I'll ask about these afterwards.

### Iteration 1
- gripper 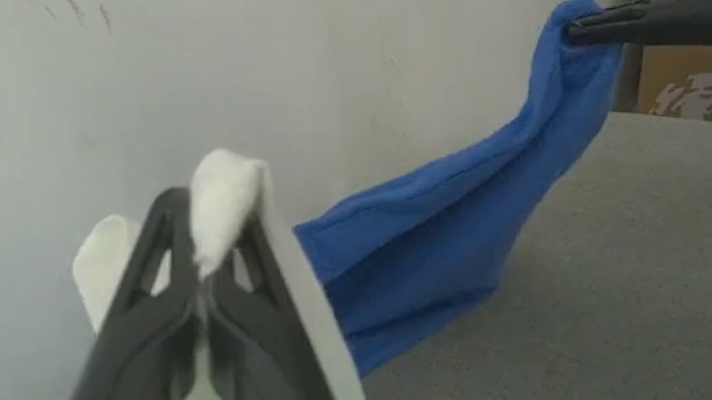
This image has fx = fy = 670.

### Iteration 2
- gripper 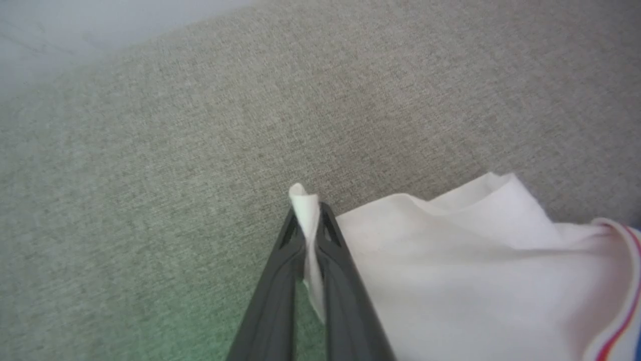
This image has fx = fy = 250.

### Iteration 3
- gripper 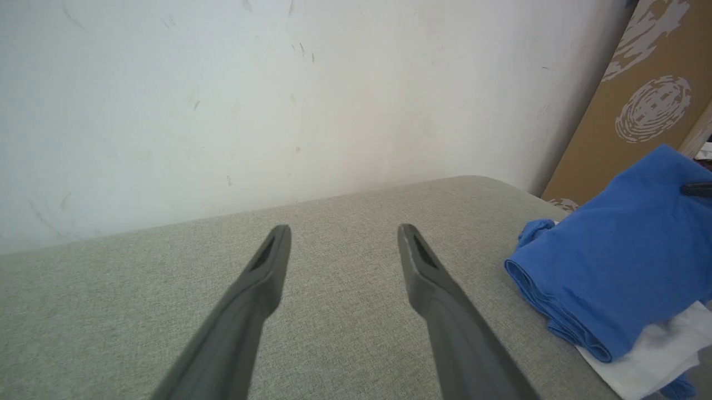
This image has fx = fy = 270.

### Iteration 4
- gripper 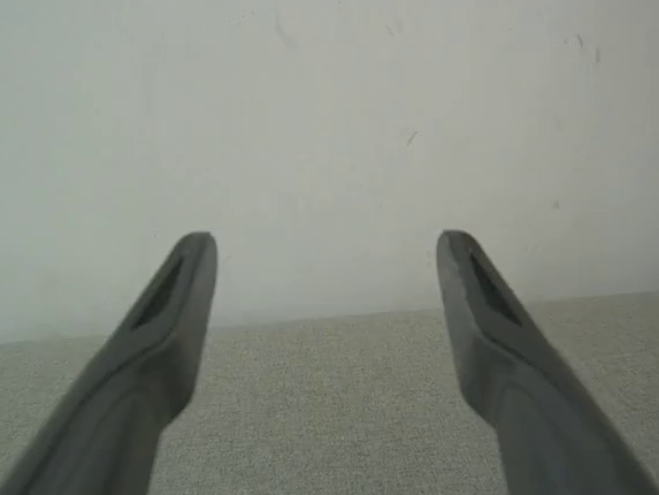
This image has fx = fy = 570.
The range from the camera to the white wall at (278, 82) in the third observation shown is 17.2 inches.
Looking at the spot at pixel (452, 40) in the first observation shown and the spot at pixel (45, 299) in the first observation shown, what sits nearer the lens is the spot at pixel (45, 299) in the first observation shown.
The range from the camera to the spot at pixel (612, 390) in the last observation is 14.4 inches.
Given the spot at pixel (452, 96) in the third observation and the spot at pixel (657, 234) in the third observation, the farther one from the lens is the spot at pixel (452, 96) in the third observation.
